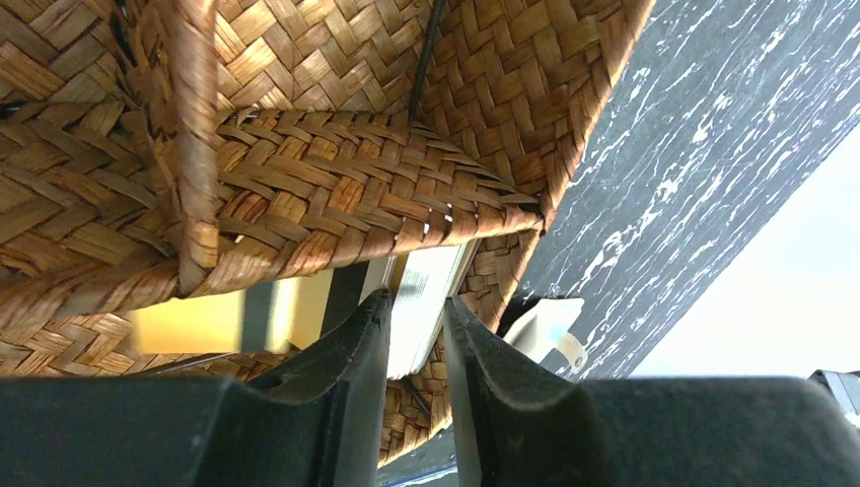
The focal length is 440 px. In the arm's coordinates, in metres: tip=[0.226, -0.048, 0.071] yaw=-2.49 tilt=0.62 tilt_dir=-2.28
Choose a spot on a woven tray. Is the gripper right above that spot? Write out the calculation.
Woven tray: pixel (174, 198)
Going straight down, the gripper lands at: (414, 298)
Gap right in the picture ≈ -0.054 m
Gap up in the picture ≈ 0.066 m
Picture right, in the arm's axes = (cos(yaw), sin(yaw)) = (cos(-2.49), sin(-2.49)) = (-0.795, -0.606)
Picture up, in the arm's axes = (-sin(yaw), cos(yaw)) = (0.606, -0.795)
Move = gap right × picture right + gap up × picture up = -0.054 × (-0.795, -0.606) + 0.066 × (0.606, -0.795) = (0.083, -0.020) m
New position = tip + move = (0.226, -0.048) + (0.083, -0.020) = (0.309, -0.068) m
Distance to move = √(0.083² + (-0.020)²) = 0.085 m
Lined up (within 0.02 m)? 0.085 ≥ 0.02, so no
